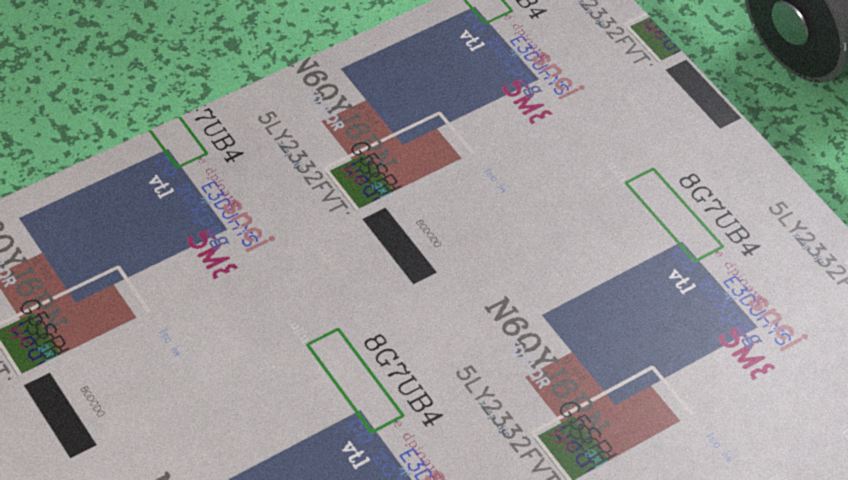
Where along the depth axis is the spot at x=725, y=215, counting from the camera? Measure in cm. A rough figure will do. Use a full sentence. The distance between the camera and the spot at x=725, y=215 comes out to 50 cm.
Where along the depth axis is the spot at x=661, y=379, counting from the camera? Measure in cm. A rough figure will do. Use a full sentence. The distance between the camera and the spot at x=661, y=379 comes out to 48 cm.
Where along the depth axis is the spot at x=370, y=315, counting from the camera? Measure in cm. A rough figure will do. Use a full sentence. The distance between the camera and the spot at x=370, y=315 comes out to 49 cm.
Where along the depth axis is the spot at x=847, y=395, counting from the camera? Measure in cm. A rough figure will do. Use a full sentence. The distance between the camera and the spot at x=847, y=395 comes out to 48 cm.
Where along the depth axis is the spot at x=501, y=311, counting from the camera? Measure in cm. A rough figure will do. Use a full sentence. The distance between the camera and the spot at x=501, y=311 comes out to 49 cm.
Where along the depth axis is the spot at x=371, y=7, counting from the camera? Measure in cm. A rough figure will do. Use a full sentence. The distance between the camera and the spot at x=371, y=7 comes out to 56 cm.
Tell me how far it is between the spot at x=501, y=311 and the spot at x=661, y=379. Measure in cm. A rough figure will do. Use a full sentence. Between the spot at x=501, y=311 and the spot at x=661, y=379, the distance is 4 cm.
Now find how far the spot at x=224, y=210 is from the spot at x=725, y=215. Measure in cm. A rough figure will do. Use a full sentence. The real-world distance between the spot at x=725, y=215 and the spot at x=224, y=210 is approximately 11 cm.
